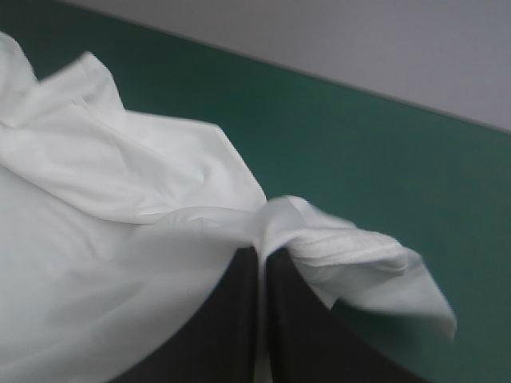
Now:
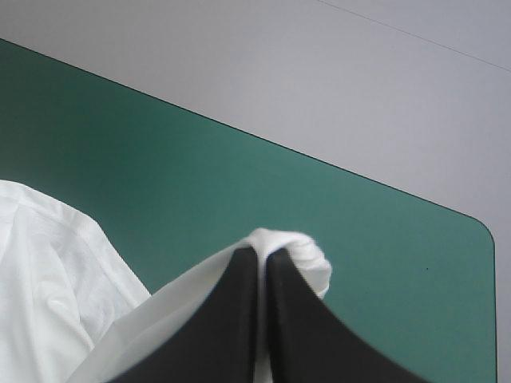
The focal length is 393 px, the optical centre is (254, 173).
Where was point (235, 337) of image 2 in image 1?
on the gripper
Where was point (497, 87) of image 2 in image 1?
out of view
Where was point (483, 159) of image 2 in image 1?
out of view
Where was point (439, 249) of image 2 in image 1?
out of view
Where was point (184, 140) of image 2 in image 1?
[270, 93]
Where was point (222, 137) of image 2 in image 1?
[313, 87]
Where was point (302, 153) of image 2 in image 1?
[409, 98]
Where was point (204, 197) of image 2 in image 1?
[297, 153]
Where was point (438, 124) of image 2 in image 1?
out of view
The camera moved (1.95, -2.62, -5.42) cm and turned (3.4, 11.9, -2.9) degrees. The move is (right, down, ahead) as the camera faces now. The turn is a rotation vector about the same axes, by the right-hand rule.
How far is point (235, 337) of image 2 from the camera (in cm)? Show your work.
In image 1: it moves with the camera, so can't triangulate
Depth: about 7.3 cm
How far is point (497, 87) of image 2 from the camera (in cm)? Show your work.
In image 1: out of view, so can't triangulate
Depth: about 74.5 cm
